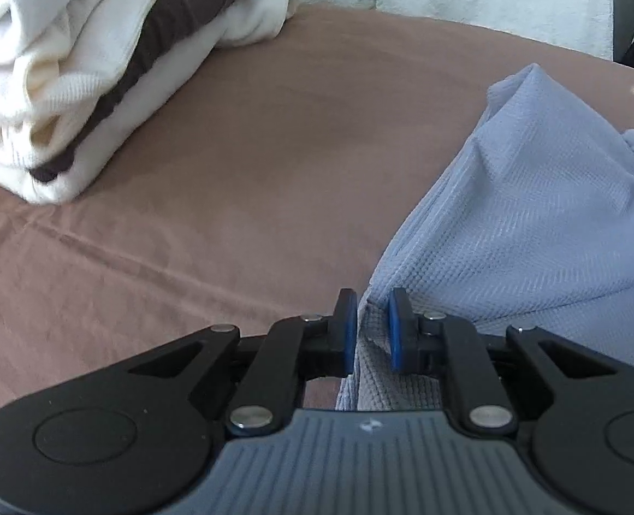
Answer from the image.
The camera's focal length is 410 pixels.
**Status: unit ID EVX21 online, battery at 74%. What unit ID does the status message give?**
EVX21

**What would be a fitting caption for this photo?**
A black gripper holds the edge of a light blue textured cloth over a brown fabric surface.

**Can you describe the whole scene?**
A black gripper with a ridged grey front reaches in from the bottom, with a light blue textured cloth between its fingertips. The cloth lies on a smooth brown fabric surface. Folded cream and dark brown fabric is stacked in the upper left, and some white material shows along the top edge.

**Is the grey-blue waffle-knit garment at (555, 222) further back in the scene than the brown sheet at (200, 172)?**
no

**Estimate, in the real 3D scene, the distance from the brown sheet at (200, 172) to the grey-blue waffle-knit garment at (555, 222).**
~20.1 cm

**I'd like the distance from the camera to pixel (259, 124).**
~26.7 cm

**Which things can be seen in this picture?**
A black and grey gripper, a light blue textured cloth, a brown fabric surface, a stack of folded cream and dark brown fabric, and some white material at the top edge.

